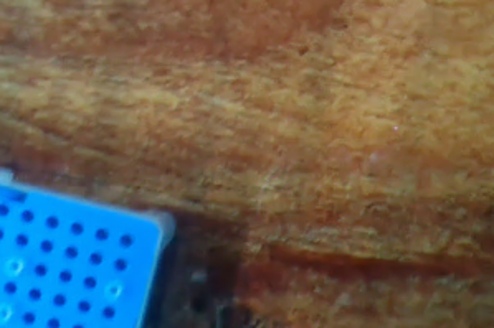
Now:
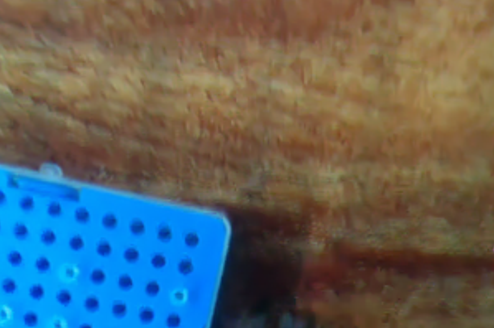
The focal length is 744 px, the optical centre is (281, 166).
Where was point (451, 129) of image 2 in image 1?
[380, 145]
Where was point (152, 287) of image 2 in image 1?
[90, 282]
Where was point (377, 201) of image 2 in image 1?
[310, 209]
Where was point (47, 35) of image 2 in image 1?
[10, 51]
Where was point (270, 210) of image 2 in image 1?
[210, 213]
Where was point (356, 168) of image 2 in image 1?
[291, 179]
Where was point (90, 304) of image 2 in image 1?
[33, 294]
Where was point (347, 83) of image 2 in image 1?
[284, 101]
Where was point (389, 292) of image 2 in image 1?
[320, 292]
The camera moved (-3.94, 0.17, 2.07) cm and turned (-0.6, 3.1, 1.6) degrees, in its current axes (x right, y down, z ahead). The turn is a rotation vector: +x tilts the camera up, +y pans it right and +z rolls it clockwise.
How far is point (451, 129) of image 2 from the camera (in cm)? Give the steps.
In image 1: (380, 145)
Lens distortion: small
With the camera's turn undone = (380, 145) rotated by (0.6, -3.1, -1.6) degrees = (339, 135)
Parallax in x = 339 - 451 = -112 px
Pixels from centre = 339 - 281 = 58 px
Depth = (focal length * move right - pixels from centre * move ahead) / parallax = (744 * (-3.94) - 58 * 2.07) / (-112) = (-2931.36 - 120.06) / (-112) = -3051.42 / (-112) = 27.2 cm
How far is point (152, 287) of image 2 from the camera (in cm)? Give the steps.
In image 1: (90, 282)
Lens distortion: small
With the camera's turn undone = (90, 282) rotated by (0.6, -3.1, -1.6) degrees = (50, 282)
Parallax in x = 50 - 152 = -102 px
Pixels from centre = 50 - 281 = -231 px
Depth = (focal length * move right - pixels from centre * move ahead) / parallax = (744 * (-3.94) - (-231) * 2.07) / (-102) = (-2931.36 - (-478.17)) / (-102) = -2453.19 / (-102) = 24.1 cm
